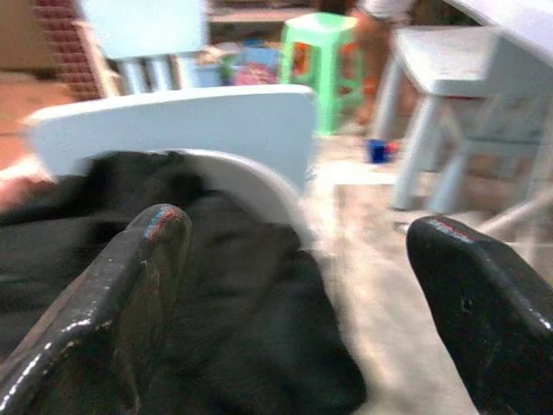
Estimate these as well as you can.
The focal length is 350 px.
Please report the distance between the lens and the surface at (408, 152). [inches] 42.3in
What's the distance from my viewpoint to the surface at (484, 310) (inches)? 2.7in
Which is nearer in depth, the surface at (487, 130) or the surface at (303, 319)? the surface at (303, 319)
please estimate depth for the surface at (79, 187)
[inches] 14.1in
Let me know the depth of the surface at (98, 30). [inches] 39.9in
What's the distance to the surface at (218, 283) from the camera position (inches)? 10.6in
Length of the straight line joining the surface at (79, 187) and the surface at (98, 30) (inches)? 34.7in
